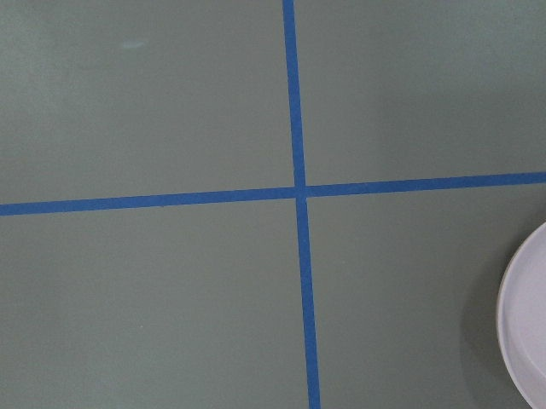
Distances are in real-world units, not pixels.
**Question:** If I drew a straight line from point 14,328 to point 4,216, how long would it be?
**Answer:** About 9.9 cm.

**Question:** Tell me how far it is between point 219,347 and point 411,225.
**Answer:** Approximately 20.0 cm.

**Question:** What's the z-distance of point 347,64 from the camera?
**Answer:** About 35.7 cm from the camera.

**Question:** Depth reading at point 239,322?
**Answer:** 34.6 cm or so.

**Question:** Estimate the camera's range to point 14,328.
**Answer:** 34.5 cm or so.

